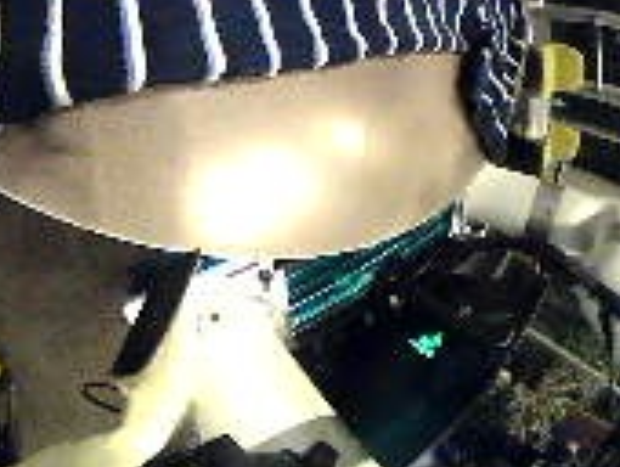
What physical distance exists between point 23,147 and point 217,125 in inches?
3.32

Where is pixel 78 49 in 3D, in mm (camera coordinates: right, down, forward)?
(-72, -57, 54)

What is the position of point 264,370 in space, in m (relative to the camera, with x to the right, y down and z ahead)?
(-0.027, 0.101, 0.199)

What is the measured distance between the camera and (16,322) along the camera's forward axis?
2.239ft

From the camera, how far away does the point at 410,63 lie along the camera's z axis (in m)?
0.172

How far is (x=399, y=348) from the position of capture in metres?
0.392

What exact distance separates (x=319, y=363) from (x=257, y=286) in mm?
191

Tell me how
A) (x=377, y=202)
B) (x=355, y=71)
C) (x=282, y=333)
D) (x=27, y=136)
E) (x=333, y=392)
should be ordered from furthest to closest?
(x=333, y=392)
(x=282, y=333)
(x=377, y=202)
(x=355, y=71)
(x=27, y=136)

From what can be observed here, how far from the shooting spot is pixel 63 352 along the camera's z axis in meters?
0.866

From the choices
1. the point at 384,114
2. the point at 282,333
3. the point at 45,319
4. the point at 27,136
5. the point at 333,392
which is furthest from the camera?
the point at 45,319

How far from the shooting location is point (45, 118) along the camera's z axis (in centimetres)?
6.4

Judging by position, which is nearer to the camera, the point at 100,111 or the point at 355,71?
the point at 100,111

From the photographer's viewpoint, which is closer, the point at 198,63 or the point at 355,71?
the point at 198,63

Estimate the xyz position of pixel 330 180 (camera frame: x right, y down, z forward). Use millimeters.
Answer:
(13, -31, 168)

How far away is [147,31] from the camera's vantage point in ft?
0.216

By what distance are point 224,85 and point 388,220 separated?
0.542ft

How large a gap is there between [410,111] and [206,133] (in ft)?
0.496

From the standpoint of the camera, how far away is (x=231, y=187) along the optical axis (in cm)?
12.9

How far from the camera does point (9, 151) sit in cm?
6.0

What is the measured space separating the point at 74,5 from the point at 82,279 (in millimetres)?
1060

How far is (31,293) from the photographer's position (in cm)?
68.0

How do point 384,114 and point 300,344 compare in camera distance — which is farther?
point 300,344

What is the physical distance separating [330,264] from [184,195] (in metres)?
0.218
